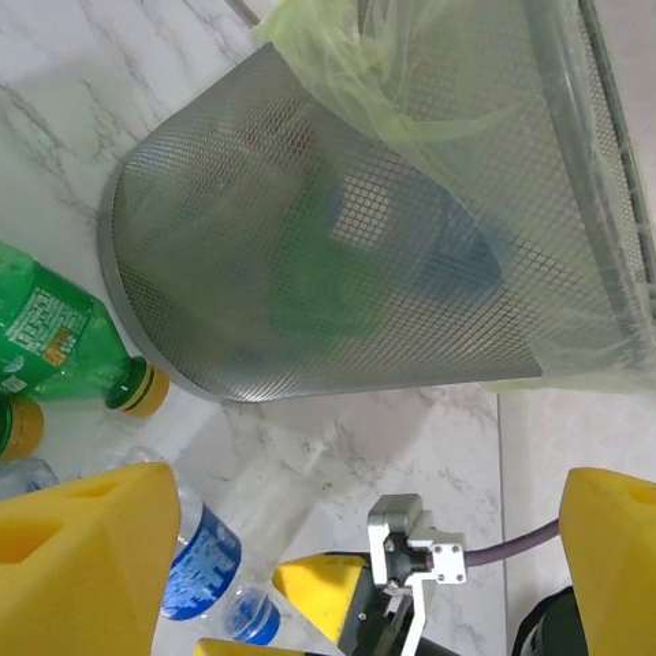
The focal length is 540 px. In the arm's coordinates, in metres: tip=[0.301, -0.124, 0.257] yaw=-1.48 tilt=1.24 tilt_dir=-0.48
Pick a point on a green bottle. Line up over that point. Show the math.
Green bottle: pixel (15, 328)
Going straight down, the gripper lands: left of the picture
Offset right in the picture ≈ 0.008 m
Offset up in the picture ≈ 0.076 m
Picture right, in the arm's axes = (cos(yaw), sin(yaw)) = (cos(-1.48), sin(-1.48)) = (0.091, -0.996)
Picture up, in the arm's axes = (-sin(yaw), cos(yaw)) = (0.996, 0.091)
Move = offset right × picture right + offset up × picture up = 0.008 × (0.091, -0.996) + 0.076 × (0.996, 0.091) = (0.076, -0.001) m
Target = tip + move = (0.301, -0.124) + (0.076, -0.001) = (0.377, -0.125) m
Distance to move = √(0.076² + (-0.001)²) = 0.076 m
Lined up before moving (within 0.02 m)? 0.076 ≥ 0.02, so no
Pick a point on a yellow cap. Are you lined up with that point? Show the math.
Yellow cap: pixel (28, 417)
Going straight down, the gripper lands: left of the picture
Offset right in the picture ≈ 0.033 m
Offset up in the picture ≈ 0.046 m
Picture right, in the arm's axes = (cos(yaw), sin(yaw)) = (cos(-1.48), sin(-1.48)) = (0.091, -0.996)
Picture up, in the arm's axes = (-sin(yaw), cos(yaw)) = (0.996, 0.091)
Move = offset right × picture right + offset up × picture up = 0.033 × (0.091, -0.996) + 0.046 × (0.996, 0.091) = (0.049, -0.029) m
Target = tip + move = (0.301, -0.124) + (0.049, -0.029) = (0.350, -0.153) m
Distance to move = √(0.049² + (-0.029)²) = 0.057 m
Lined up (within 0.02 m)? 0.057 ≥ 0.02, so no
